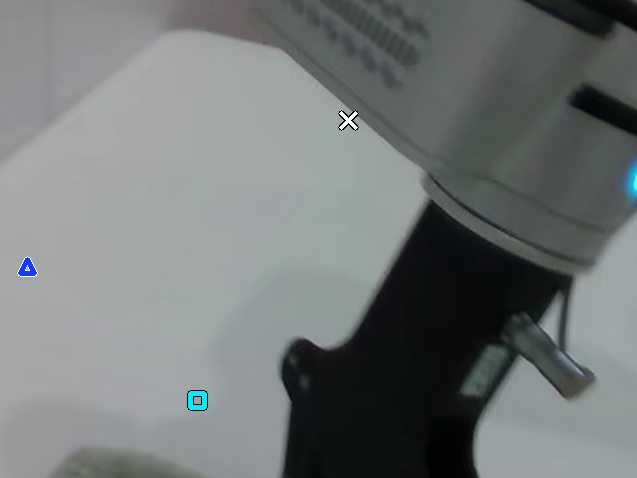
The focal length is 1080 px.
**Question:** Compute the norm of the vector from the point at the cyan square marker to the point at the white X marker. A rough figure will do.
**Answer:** 11 in

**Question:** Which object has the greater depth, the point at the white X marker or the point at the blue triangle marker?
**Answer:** the point at the white X marker

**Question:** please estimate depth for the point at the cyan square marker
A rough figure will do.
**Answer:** 18 in

